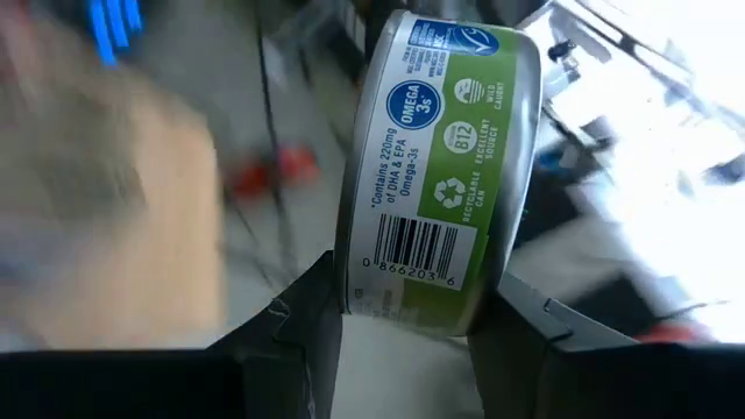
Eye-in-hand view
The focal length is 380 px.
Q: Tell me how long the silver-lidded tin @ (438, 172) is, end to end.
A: 2.7 in
